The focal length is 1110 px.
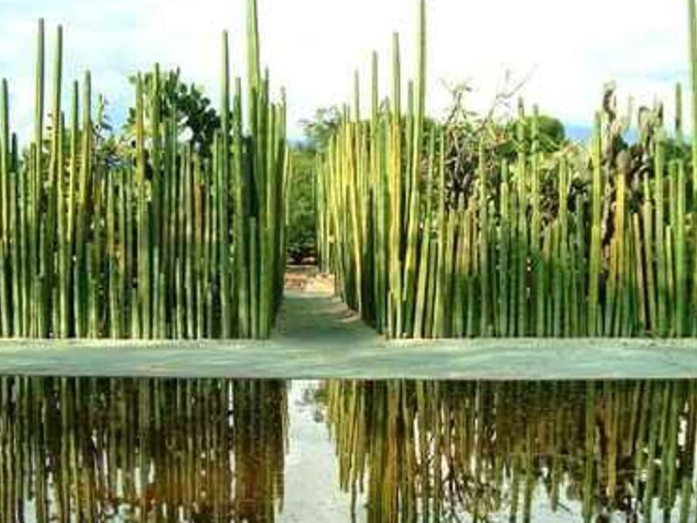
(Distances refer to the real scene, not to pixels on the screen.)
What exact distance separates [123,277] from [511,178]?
444 cm

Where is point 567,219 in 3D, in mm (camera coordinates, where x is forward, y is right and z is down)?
(10120, 1986, -382)

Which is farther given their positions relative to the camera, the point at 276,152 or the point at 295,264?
the point at 295,264

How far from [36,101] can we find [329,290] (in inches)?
328

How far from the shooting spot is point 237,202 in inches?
375

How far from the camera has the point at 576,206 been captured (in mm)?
10022

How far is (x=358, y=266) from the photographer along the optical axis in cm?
1180

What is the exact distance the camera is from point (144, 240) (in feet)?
31.4

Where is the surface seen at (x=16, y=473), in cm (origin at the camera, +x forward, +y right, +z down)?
(470, -141, 90)

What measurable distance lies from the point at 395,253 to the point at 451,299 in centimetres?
66

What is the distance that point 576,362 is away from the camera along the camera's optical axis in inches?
327

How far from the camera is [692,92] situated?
9.78 metres

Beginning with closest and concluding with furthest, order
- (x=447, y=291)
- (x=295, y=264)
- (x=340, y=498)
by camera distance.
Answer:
(x=340, y=498), (x=447, y=291), (x=295, y=264)

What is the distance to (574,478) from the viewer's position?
15.7ft

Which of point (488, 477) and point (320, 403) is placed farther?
point (320, 403)

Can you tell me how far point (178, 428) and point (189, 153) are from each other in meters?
4.41

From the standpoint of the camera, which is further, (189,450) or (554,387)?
(554,387)

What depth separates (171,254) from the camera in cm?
964

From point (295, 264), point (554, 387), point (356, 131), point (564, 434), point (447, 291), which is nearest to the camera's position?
point (564, 434)

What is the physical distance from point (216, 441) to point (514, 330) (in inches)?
197

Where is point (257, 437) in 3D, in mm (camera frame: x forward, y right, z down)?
(5507, -452, 872)

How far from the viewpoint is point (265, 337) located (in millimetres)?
9656

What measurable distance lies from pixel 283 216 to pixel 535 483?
8.57 meters
